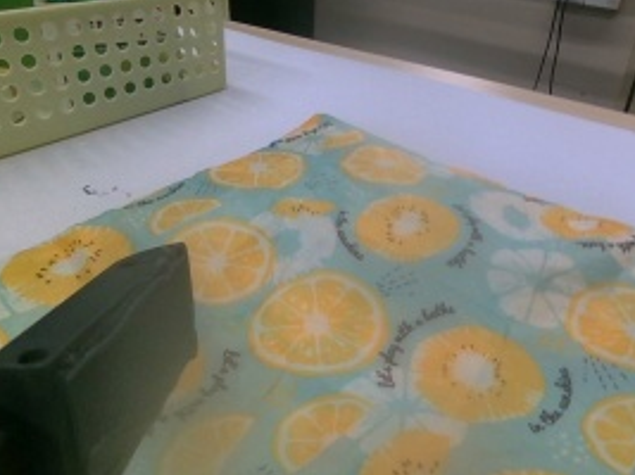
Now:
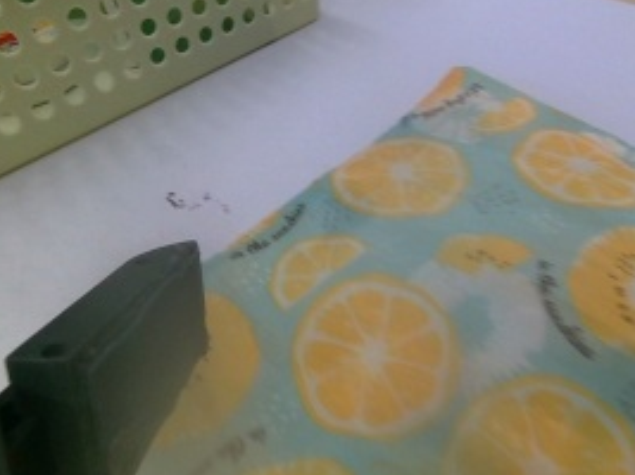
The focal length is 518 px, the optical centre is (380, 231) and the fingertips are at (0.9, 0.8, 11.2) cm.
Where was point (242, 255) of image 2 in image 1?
[132, 207]
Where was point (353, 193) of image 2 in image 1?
[221, 177]
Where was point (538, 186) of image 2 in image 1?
[352, 174]
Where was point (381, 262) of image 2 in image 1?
[231, 211]
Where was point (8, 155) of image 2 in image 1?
out of view
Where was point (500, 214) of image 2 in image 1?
[321, 188]
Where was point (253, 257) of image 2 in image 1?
[140, 208]
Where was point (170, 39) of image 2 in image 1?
[100, 87]
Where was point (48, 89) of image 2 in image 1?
out of view
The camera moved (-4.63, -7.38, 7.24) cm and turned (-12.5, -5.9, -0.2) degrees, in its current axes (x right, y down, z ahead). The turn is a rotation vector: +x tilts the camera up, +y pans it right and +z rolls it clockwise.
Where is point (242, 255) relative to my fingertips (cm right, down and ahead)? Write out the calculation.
Match in image 1: (132, 207)
Lens distortion: small
Corrected for the turn = (132, 207) rotated by (12.5, 5.9, 0.2) degrees = (188, 93)
Shift in y = 93 - 255 = -162 px
Pixels from centre = 93 - 231 = -138 px
Depth = (focal length * move down - pixels from centre * move ahead) / shift = (518 * (-7.38) - (-138) * 7.24) / (-162) = (-3822.84 - (-999.12)) / (-162) = -2823.72 / (-162) = 17.4 cm
Right of the camera = (x - centre x) * depth / focal length = (242 - 380) * 17.4 / 518 = -4.6 cm
Down from the camera = (y - centre y) * depth / focal length = (255 - 231) * 17.4 / 518 = 0.8 cm
Offset = (right, down, depth) - fingertips = (-4.6, 0.8, 17.4) - (0.9, 0.8, 11.2) = (-5.5, 0.0, 6.2) cm
If I closed now, would that point be between the fingertips? no
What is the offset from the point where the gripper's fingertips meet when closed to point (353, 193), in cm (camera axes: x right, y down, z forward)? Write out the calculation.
Match in image 1: (221, 177)
Lens distortion: small
Corrected for the turn = (221, 177) rotated by (12.5, 5.9, 0.2) degrees = (272, 61)
Shift in y = 61 - 193 = -132 px
Pixels from centre = 61 - 231 = -170 px
Depth = (focal length * move down - pixels from centre * move ahead) / shift = (518 * (-7.38) - (-170) * 7.24) / (-132) = (-3822.84 - (-1230.8)) / (-132) = -2592.04 / (-132) = 19.6 cm
Right of the camera = (x - centre x) * depth / focal length = (353 - 380) * 19.6 / 518 = -1.0 cm
Down from the camera = (y - centre y) * depth / focal length = (193 - 231) * 19.6 / 518 = -1.4 cm
Offset = (right, down, depth) - fingertips = (-1.0, -1.4, 19.6) - (0.9, 0.8, 11.2) = (-1.9, -2.2, 8.4) cm
If I closed now, would that point be between the fingertips? no
